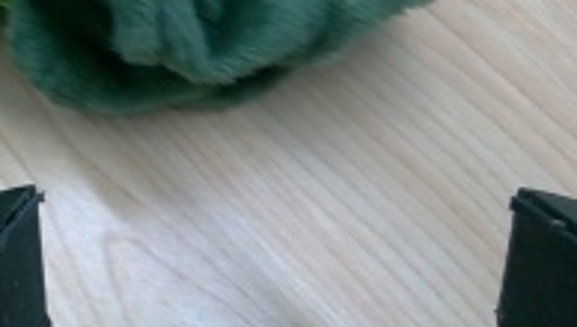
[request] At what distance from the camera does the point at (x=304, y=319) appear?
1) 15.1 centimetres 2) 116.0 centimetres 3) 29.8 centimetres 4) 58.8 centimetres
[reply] 1)
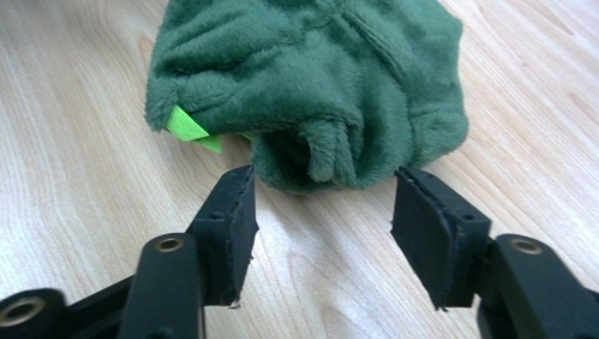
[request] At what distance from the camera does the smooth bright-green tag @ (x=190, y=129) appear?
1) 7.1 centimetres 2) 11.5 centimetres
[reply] 2)
